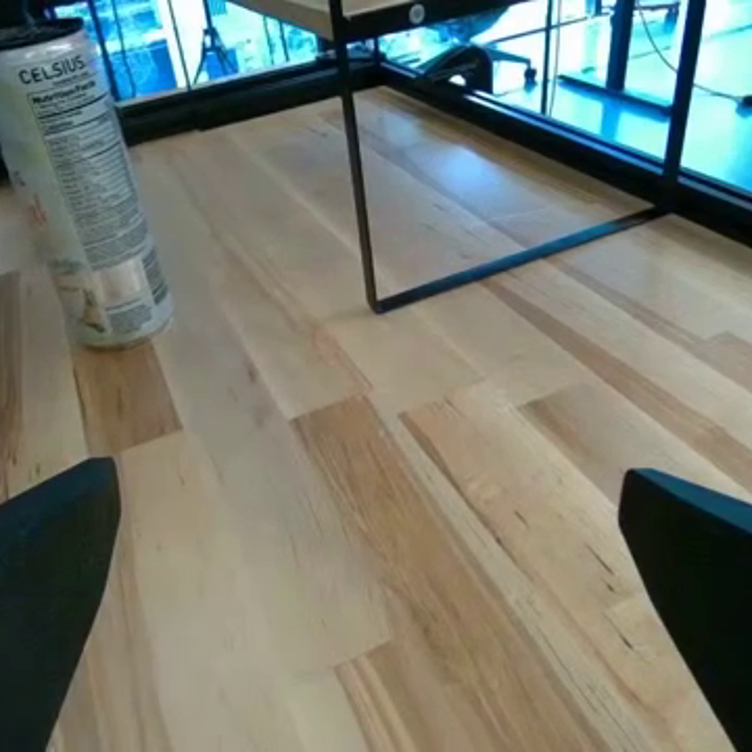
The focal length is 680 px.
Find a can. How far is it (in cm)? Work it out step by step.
Pixel: (76, 189)
Endpoints: (27, 200), (130, 166)
Size in pixels = √((130 - 27)² + (200 - 166)²) = 108 px
True size ≈ 5.1 cm
Depth = focal length · true size / size in pixels = 680 · 5.1 / 108 = 32.1 cm
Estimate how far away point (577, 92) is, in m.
3.269
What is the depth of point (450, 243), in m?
0.422
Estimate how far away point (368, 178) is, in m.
0.523
